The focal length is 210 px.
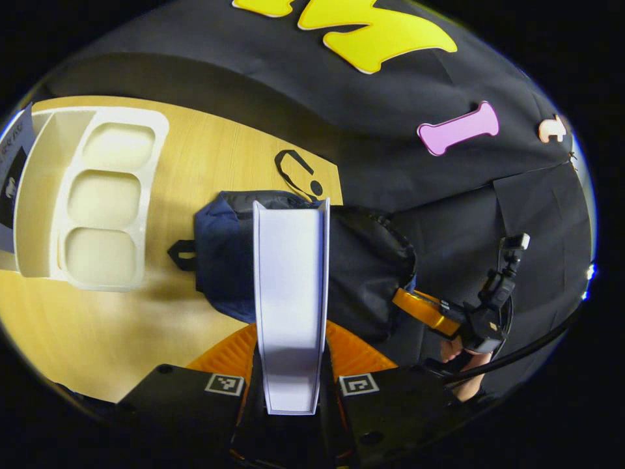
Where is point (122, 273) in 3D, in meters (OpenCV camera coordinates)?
(-0.202, 0.048, 0.150)

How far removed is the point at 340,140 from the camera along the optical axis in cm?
56.1

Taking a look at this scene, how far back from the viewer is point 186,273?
31.5 cm

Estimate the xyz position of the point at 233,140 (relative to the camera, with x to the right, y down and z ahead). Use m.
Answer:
(-0.192, -0.268, 0.443)

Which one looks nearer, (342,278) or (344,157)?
(342,278)

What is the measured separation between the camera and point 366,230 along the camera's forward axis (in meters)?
0.33

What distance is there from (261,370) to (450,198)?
3.116ft

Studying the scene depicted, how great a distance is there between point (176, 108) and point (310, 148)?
1.434 feet

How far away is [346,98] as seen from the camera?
35.7 cm

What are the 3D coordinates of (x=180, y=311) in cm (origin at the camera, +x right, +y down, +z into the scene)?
(-22.8, 15.4, 28.7)

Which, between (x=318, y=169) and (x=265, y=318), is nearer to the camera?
(x=265, y=318)

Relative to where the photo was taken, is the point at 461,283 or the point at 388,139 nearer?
the point at 388,139

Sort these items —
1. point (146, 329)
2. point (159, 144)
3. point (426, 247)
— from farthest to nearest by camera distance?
point (426, 247), point (146, 329), point (159, 144)

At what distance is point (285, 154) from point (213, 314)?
510mm

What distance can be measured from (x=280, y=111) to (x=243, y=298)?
0.48 m

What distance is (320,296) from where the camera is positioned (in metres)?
0.10

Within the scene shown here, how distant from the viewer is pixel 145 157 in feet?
0.51

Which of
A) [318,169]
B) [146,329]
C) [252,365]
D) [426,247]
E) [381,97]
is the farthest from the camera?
[426,247]

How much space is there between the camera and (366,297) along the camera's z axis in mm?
339

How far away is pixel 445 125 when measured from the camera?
0.39 m

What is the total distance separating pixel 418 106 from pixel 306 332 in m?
0.54

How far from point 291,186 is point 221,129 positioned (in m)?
0.26

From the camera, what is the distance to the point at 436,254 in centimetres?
82.3
